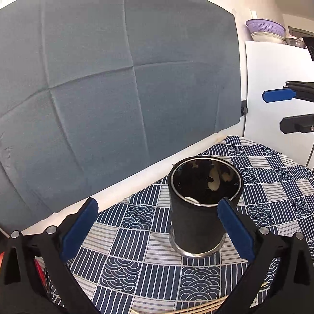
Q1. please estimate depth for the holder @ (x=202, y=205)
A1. 0.154m.

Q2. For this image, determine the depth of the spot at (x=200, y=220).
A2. 0.166m.

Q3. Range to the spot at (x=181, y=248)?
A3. 0.243m.

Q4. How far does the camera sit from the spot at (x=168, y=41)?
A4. 0.331m.

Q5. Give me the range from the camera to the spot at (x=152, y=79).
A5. 0.359m.

